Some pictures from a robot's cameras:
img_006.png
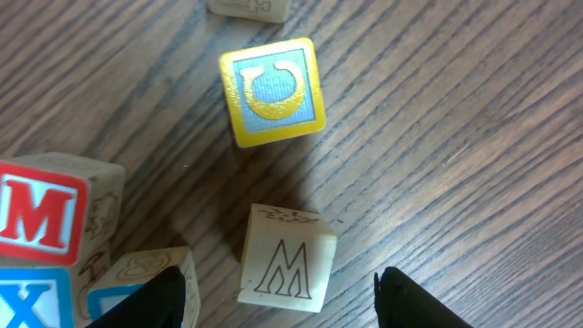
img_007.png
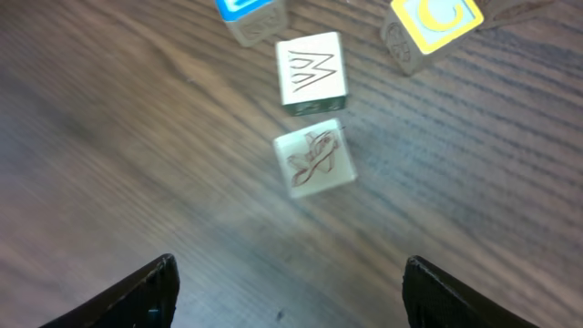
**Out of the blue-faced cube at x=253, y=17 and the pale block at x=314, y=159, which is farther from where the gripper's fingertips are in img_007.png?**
blue-faced cube

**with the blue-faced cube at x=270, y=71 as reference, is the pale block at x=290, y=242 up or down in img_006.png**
down

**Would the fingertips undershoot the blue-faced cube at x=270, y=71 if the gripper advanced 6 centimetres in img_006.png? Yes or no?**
No

